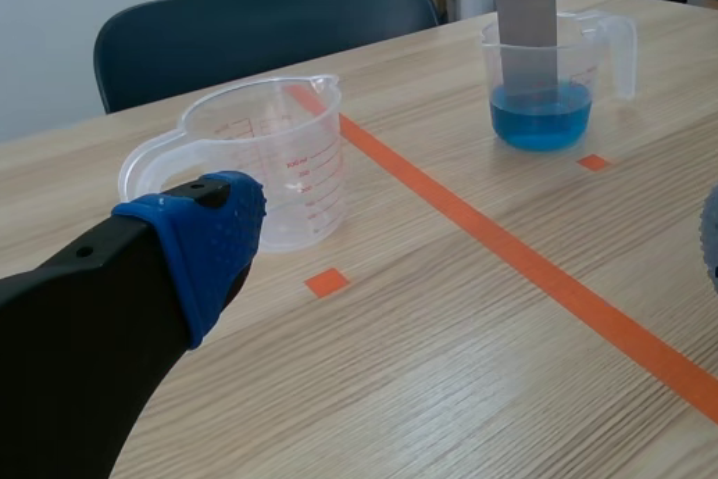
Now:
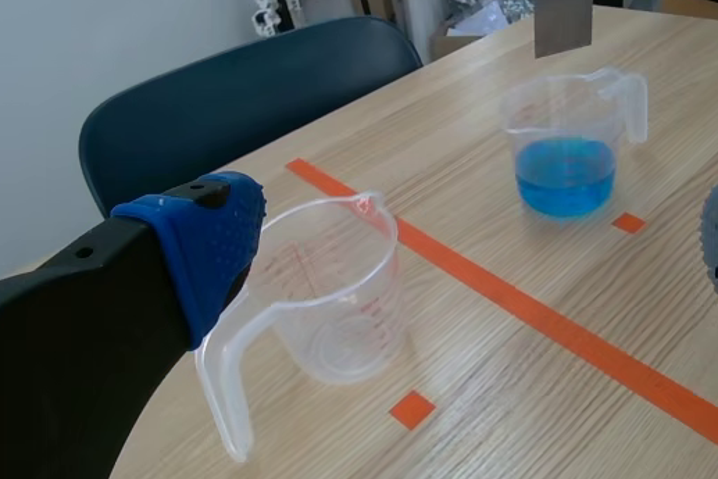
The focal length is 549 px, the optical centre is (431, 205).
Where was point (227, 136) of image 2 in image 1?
[238, 62]
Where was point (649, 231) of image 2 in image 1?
[611, 171]
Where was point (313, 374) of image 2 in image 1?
hidden
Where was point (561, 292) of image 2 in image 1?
[506, 208]
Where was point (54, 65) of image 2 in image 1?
[111, 8]
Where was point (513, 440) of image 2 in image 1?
[414, 318]
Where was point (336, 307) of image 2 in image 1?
[259, 153]
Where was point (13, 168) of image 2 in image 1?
[57, 98]
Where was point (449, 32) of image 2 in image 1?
hidden
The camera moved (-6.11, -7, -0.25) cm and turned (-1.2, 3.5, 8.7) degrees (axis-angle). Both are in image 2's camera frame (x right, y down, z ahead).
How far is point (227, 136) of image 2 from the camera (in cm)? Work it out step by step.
Match in image 1: (238, 62)
Lens distortion: small
Corrected for the turn = (238, 62) rotated by (1.2, -3.5, -8.7) degrees = (177, 80)
Disparity in y = 80 − 136 = -56 px
Pixels from centre = 80 − 205 = -125 px
Depth = (focal length × move down − pixels from centre × move ahead) ÷ disparity = (549 × (-7) − (-125) × (-0.25)) ÷ (-56) = (-3843 − 31.25) ÷ (-56) = -3874.25 ÷ (-56) = 69.2 cm
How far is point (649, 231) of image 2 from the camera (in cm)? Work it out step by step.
Match in image 1: (611, 171)
Lens distortion: small
Corrected for the turn = (611, 171) rotated by (1.2, -3.5, -8.7) degrees = (567, 136)
Disparity in y = 136 − 231 = -95 px
Pixels from centre = 136 − 205 = -69 px
Depth = (focal length × move down − pixels from centre × move ahead) ÷ disparity = (549 × (-7) − (-69) × (-0.25)) ÷ (-95) = (-3843 − 17.25) ÷ (-95) = -3860.25 ÷ (-95) = 40.6 cm
